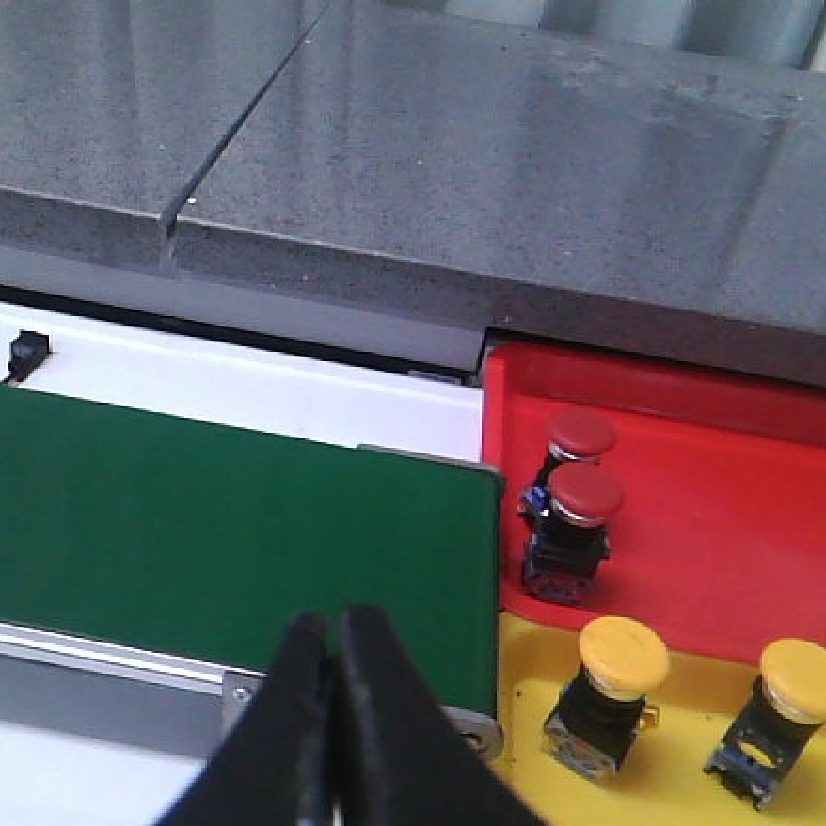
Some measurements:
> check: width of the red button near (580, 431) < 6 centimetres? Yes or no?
yes
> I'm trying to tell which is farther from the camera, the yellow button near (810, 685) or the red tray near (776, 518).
the red tray
